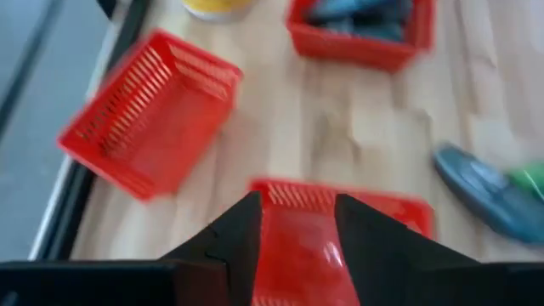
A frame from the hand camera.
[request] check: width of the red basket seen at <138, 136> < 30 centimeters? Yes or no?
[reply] Yes
